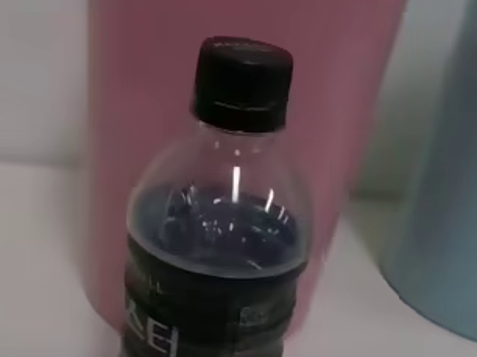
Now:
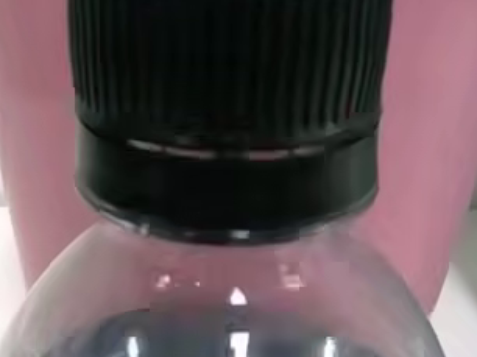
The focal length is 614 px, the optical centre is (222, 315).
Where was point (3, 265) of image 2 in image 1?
[36, 204]
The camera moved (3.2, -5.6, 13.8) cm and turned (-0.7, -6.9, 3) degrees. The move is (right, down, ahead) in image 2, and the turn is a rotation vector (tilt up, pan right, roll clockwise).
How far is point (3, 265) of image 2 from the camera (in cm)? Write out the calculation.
In image 1: (36, 204)
Lens distortion: small
With the camera's turn undone = (36, 204) rotated by (0.7, 6.9, -3) degrees = (108, 207)
Shift in x = 108 - 3 = 105 px
Pixels from centre = 108 - 222 = -114 px
Depth = (focal length × move right - pixels from centre × move ahead) / shift = (614 × 3.2 - (-114) × 13.8) / 105 = (1964.8 - (-1573.2)) / 105 = 3538 / 105 = 33.7 cm
